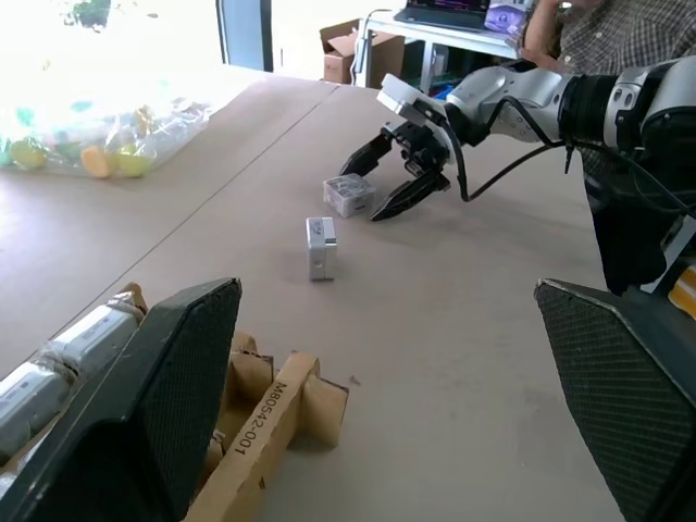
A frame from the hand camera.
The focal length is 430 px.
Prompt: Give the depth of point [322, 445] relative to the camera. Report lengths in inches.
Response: 9.6

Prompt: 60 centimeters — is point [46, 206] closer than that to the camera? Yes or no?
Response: Yes

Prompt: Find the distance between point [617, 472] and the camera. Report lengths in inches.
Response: 2.8

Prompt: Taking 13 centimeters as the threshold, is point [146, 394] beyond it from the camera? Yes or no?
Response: No

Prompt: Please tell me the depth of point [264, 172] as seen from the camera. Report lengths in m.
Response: 0.491

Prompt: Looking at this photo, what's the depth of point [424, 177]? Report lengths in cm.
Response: 41.1

